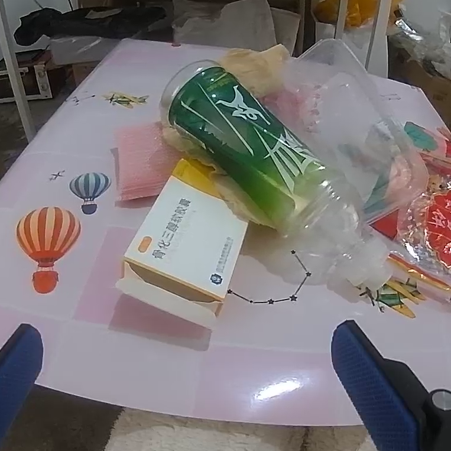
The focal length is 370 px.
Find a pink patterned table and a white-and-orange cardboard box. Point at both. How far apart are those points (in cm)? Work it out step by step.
Pink patterned table: at (245, 376), depth ≈ 22.3 cm
White-and-orange cardboard box: at (182, 250), depth ≈ 25.6 cm
Gap across the image ≈ 9.2 cm
Depth gap = 25.6 - 22.3 = 3.3 cm
Distance = sqrt(gap across the image^2 + depth gap^2) = sqrt(9.2^2 + 3.3^2) = 9.8 cm
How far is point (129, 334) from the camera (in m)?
0.245
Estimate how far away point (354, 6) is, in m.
1.406
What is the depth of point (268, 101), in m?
0.364
